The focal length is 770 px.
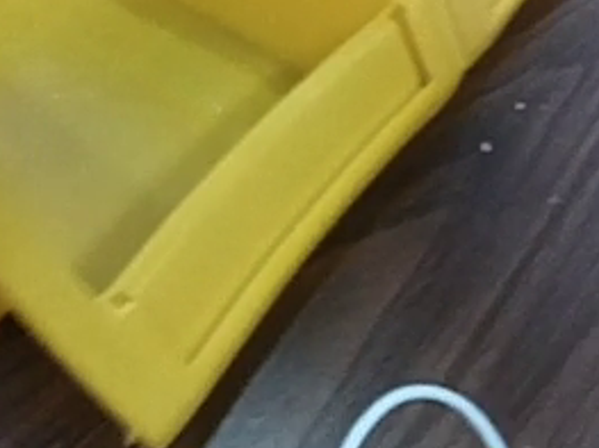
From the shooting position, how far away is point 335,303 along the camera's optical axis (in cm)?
18.2

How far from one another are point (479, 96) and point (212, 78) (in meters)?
0.080

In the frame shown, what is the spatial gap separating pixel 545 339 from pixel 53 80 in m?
0.149

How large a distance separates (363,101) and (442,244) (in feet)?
0.160

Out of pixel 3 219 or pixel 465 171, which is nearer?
pixel 3 219

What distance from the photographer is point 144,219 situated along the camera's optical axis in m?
0.185

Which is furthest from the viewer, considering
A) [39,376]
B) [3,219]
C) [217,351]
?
[39,376]

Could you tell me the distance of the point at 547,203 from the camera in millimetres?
206

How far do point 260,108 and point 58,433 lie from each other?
0.329 feet

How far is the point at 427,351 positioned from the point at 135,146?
90mm

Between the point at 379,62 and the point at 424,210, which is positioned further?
the point at 424,210

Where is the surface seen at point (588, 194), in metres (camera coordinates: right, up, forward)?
(0.083, 0.009, 0.209)

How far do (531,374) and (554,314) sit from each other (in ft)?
0.062

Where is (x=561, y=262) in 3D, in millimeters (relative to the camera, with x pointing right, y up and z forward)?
(69, -10, 195)

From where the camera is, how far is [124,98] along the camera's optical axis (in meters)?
0.205

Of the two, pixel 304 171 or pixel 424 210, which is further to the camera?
pixel 424 210

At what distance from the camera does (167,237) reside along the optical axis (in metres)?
0.136

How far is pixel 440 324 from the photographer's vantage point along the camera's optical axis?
0.182 meters

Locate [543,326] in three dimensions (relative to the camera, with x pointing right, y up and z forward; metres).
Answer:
(0.061, -0.026, 0.184)

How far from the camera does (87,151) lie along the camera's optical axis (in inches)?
7.65

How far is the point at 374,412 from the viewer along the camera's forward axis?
16.8cm

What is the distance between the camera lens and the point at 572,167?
0.214 metres

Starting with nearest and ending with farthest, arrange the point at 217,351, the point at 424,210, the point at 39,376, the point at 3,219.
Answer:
the point at 3,219, the point at 217,351, the point at 39,376, the point at 424,210
